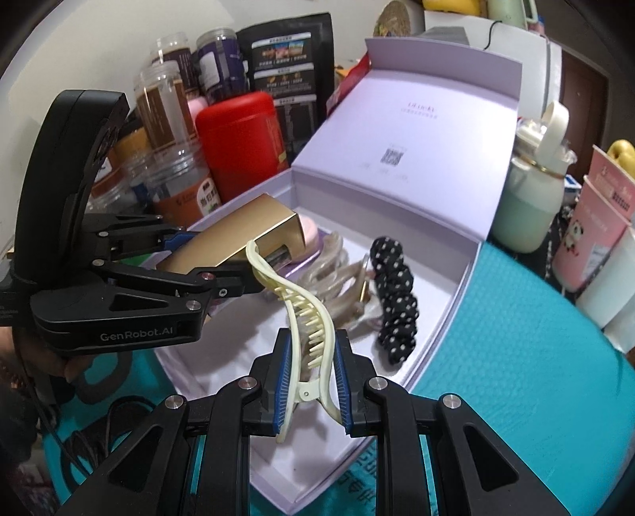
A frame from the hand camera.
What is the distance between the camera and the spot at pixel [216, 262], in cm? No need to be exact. Looks like 14 cm.
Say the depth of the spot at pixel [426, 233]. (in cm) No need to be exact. It's roughly 20 cm from the lens.
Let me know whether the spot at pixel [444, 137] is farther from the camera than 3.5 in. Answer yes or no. yes
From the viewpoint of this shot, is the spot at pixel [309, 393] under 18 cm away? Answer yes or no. yes
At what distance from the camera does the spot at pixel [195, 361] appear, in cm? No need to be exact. It's roughly 18 cm from the lens.
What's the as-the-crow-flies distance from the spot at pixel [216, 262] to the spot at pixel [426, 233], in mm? Just about 170 mm.
